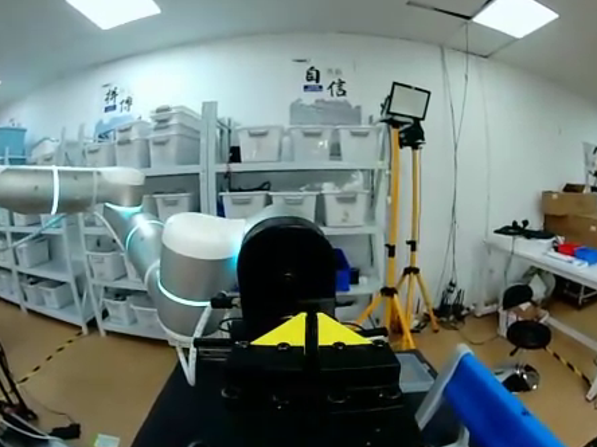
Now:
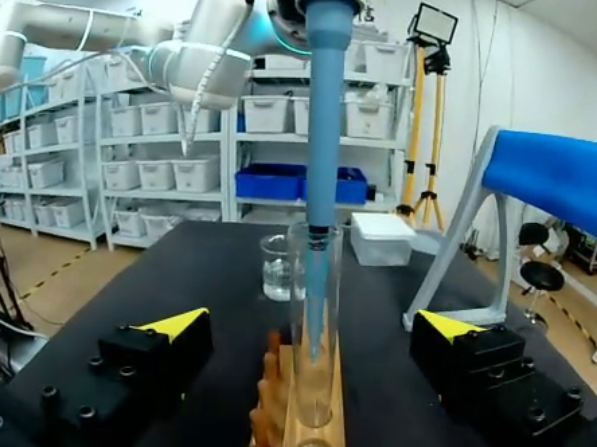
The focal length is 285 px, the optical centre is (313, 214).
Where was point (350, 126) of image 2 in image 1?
[329, 217]
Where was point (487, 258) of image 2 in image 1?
[475, 315]
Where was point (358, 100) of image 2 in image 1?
[335, 190]
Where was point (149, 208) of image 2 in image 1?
[138, 298]
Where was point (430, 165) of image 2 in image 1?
[411, 242]
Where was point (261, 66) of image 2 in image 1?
[237, 159]
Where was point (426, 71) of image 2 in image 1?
[402, 146]
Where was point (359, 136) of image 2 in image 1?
[339, 225]
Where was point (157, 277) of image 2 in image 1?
[175, 435]
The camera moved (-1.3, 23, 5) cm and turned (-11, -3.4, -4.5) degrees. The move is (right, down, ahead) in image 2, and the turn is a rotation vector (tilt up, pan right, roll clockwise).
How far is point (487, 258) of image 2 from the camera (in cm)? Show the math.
Match in image 1: (475, 315)
Lens distortion: too large to triangulate
Depth by eye ≈ 233.4 cm
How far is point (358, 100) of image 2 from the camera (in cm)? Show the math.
Match in image 1: (335, 190)
Lens distortion: too large to triangulate
Depth by eye ≈ 159.7 cm
